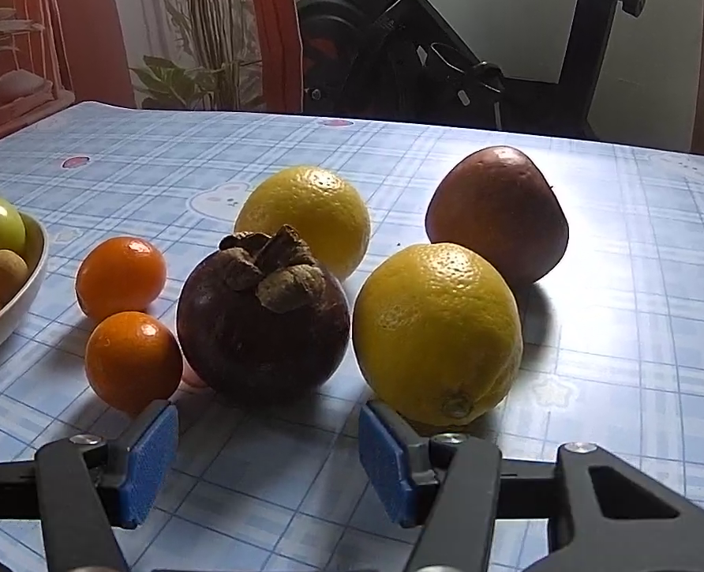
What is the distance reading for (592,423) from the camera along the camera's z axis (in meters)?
0.193

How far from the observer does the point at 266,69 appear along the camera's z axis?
115.6 cm

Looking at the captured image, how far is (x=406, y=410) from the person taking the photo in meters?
0.181

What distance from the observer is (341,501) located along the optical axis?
6.82 inches

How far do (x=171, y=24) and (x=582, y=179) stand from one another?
878 mm

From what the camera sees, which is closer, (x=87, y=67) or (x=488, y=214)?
(x=488, y=214)

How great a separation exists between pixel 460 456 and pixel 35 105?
99.5 cm

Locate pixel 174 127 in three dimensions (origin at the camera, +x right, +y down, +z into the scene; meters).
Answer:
(-0.160, -0.145, 0.509)

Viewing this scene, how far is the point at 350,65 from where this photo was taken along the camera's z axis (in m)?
1.230

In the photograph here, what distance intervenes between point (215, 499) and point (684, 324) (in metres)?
0.208

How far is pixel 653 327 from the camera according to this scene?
0.235m

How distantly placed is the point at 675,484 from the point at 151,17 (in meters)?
1.059

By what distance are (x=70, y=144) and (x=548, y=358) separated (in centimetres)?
45.8

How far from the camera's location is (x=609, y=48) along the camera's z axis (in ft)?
3.575

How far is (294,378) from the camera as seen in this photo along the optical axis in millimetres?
189

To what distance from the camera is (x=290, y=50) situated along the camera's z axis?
1.171 meters

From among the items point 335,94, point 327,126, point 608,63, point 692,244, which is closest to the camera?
point 692,244

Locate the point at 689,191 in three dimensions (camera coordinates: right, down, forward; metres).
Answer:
(0.231, -0.060, 0.349)

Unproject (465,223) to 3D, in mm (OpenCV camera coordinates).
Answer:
(47, -25, 240)

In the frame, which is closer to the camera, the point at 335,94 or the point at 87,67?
the point at 87,67

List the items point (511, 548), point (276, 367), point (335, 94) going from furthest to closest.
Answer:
point (335, 94), point (276, 367), point (511, 548)

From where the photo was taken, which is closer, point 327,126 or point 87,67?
point 327,126

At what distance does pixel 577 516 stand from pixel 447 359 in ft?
0.330
